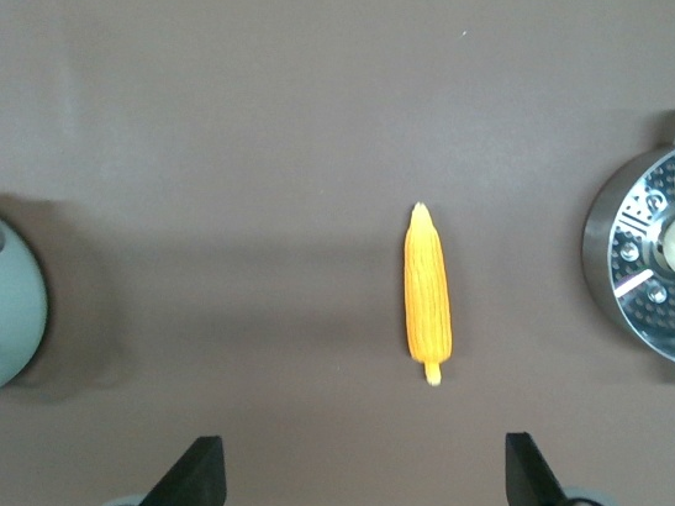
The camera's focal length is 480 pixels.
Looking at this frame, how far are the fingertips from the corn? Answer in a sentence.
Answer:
The corn sits 14.6 in from the gripper's fingertips.
